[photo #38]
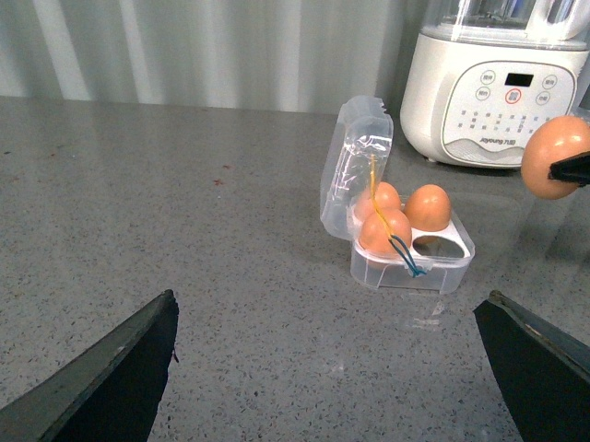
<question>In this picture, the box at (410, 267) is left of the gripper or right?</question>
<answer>Right, no doubt.</answer>
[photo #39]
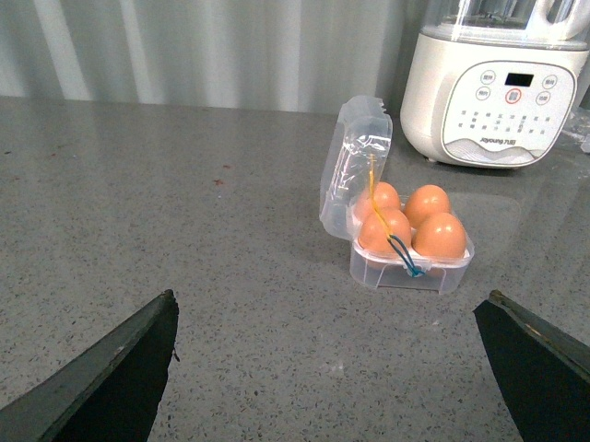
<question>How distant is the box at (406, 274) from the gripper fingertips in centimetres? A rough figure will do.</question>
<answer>Approximately 21 centimeters.</answer>
